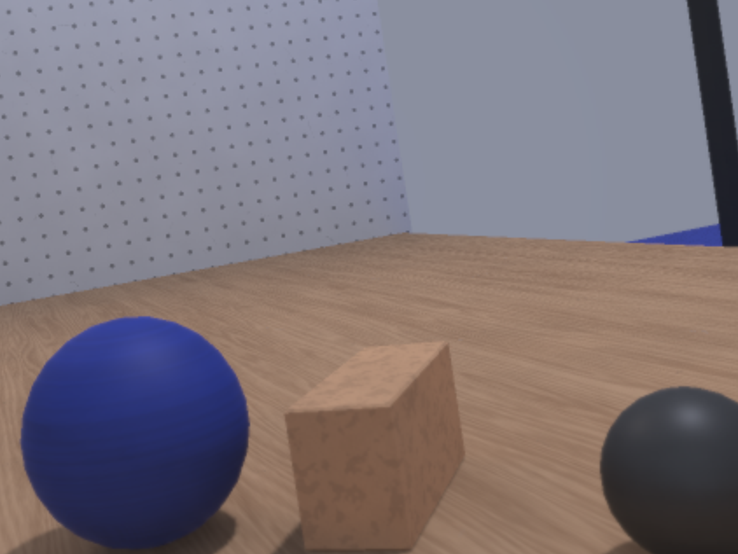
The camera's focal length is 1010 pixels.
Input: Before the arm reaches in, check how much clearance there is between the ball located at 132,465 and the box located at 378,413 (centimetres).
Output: 1.8
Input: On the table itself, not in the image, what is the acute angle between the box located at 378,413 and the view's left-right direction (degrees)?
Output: 74
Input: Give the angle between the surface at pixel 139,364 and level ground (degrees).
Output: 47
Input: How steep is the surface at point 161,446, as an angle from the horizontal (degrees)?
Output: 89
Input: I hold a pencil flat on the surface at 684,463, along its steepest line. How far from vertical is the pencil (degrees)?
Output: 27
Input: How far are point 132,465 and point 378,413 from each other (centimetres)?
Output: 6.6
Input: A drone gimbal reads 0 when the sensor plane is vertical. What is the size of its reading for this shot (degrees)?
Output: 7
